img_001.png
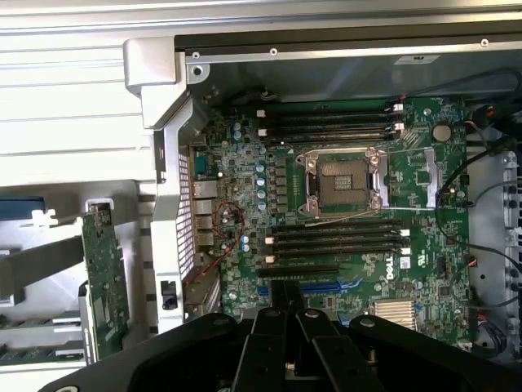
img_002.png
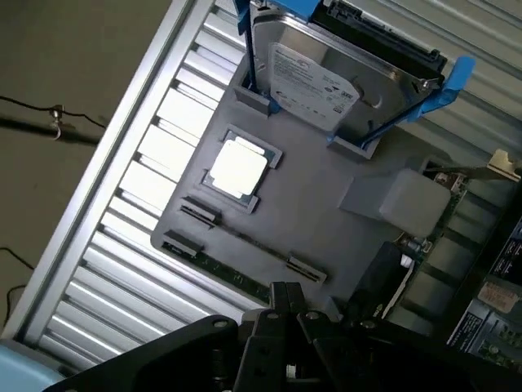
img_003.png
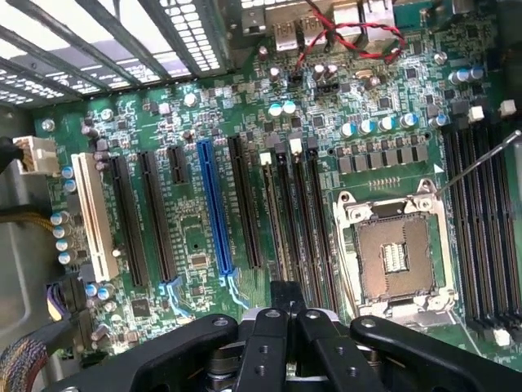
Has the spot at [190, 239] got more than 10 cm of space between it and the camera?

yes

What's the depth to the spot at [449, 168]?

roughly 21.6 cm

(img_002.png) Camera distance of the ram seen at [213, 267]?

roughly 29.1 cm

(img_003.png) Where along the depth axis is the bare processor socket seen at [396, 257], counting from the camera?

roughly 22.2 cm

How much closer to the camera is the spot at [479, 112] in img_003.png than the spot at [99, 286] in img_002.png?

12.1 cm

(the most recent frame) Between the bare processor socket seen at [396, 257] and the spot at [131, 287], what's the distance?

roughly 18.8 cm

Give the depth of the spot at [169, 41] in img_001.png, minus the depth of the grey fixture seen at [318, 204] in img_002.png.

-9.3 cm

